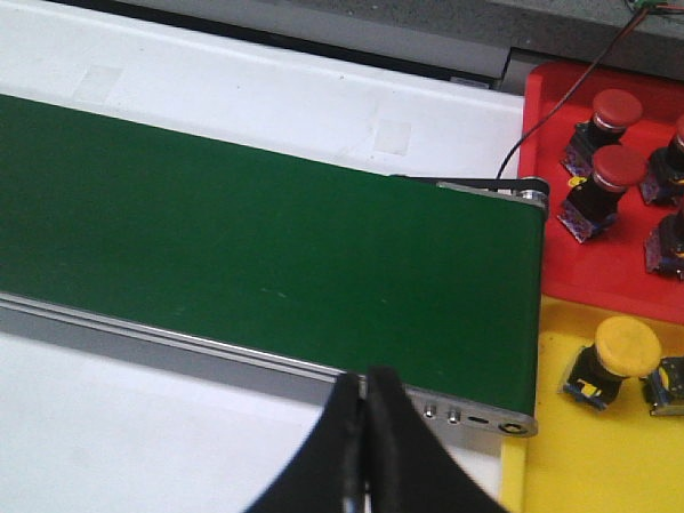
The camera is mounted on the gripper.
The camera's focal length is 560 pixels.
To move the yellow tray at [620, 477] toward the frame edge it is already nearest, should the wrist yaw left or right? Answer in JSON.
Answer: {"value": "left"}
If the wrist rolled 180 degrees so the camera is upside down, would the green conveyor belt at [346, 269] show up to the right or left of the yellow button at [628, 347]? Answer in JSON.
Answer: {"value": "right"}
In an unmirrored copy of the camera image, which side of the yellow button at [628, 347] would the green conveyor belt at [346, 269] appear on: left or right? Answer in JSON.
Answer: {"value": "left"}
